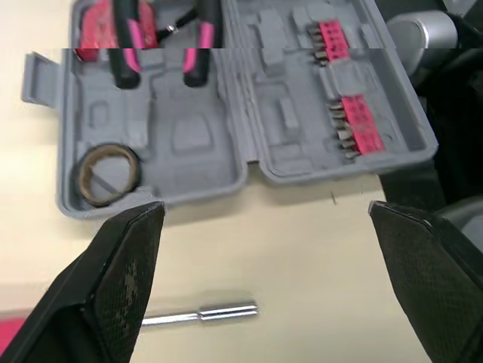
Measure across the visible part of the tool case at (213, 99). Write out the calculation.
Actual size ~ 24.8 cm
Opposite edges: (61, 124), (403, 70)
Apparent size = sqrt((403 - 61)**2 + (124 - 70)**2) = 346 px
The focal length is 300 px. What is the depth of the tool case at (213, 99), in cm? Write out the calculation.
Depth = focal length * actual size / apparent size = 300 * 24.8 / 346 = 21.5 cm
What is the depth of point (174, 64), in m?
0.238
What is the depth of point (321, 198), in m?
0.206
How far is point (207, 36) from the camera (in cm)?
14.0
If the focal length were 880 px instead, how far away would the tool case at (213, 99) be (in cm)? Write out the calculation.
Depth = focal length * actual size / apparent size = 880 * 24.8 / 346 = 63.1 cm
